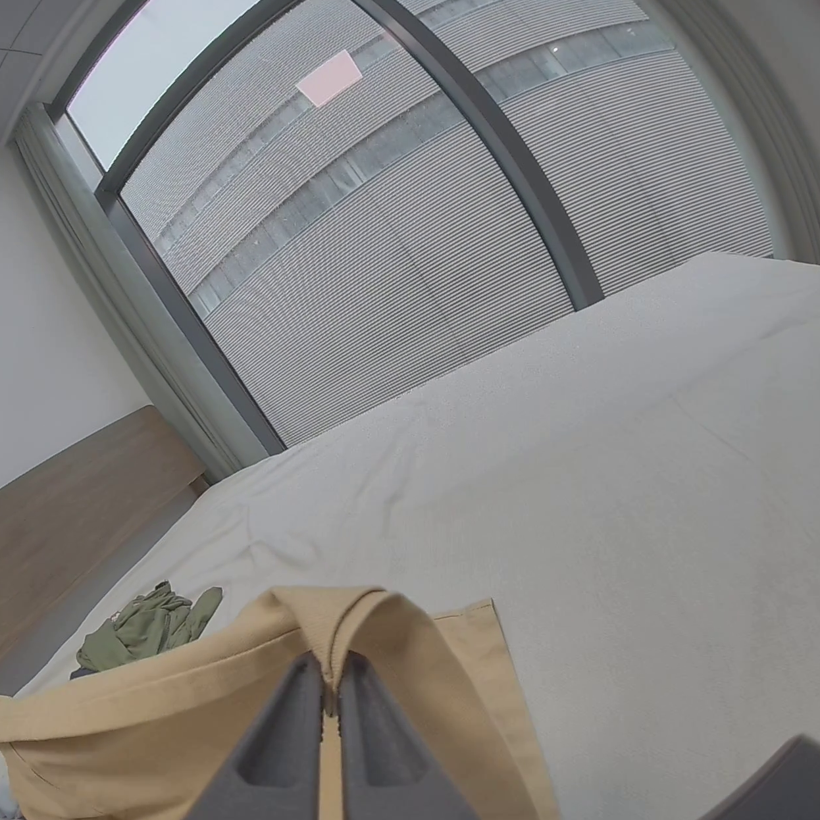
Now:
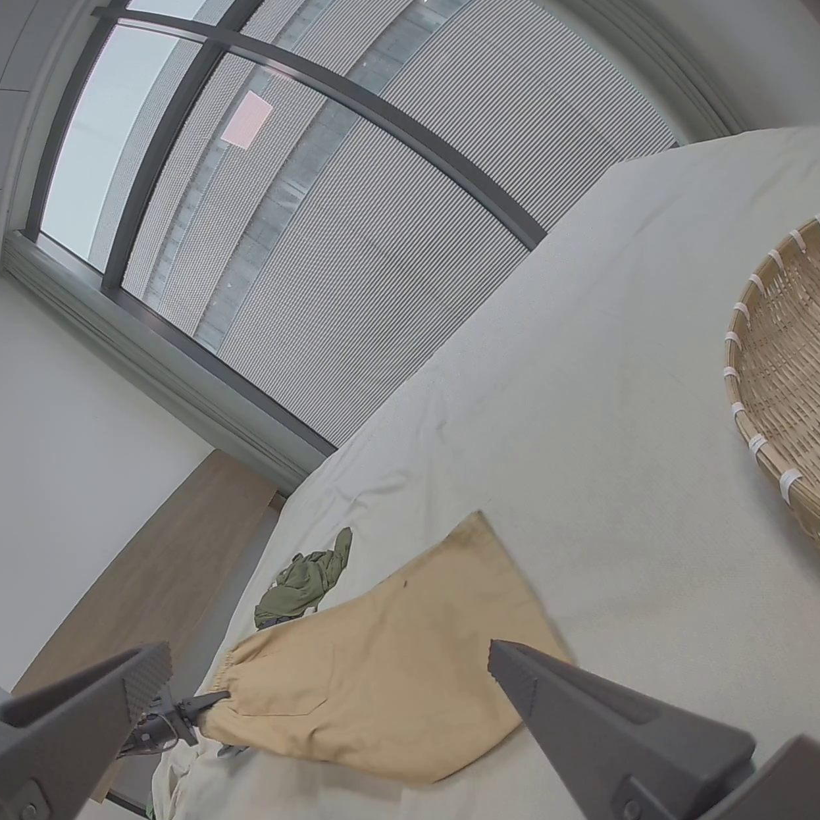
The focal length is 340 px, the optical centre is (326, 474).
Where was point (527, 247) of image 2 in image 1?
[574, 306]
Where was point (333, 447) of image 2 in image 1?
[282, 446]
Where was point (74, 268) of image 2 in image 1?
[79, 160]
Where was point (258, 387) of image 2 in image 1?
[225, 354]
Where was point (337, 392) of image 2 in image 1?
[307, 390]
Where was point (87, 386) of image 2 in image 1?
[40, 290]
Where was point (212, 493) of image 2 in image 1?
[127, 456]
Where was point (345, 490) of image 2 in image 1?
[252, 519]
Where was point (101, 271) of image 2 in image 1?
[104, 170]
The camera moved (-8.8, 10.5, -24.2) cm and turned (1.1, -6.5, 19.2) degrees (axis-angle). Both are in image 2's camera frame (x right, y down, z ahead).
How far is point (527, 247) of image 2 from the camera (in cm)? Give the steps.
Same point in image 1: (574, 306)
Lens distortion: too large to triangulate
Depth ~ 110.8 cm
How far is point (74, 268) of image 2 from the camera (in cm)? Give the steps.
Same point in image 1: (79, 160)
Lens distortion: too large to triangulate
Depth ~ 154.6 cm
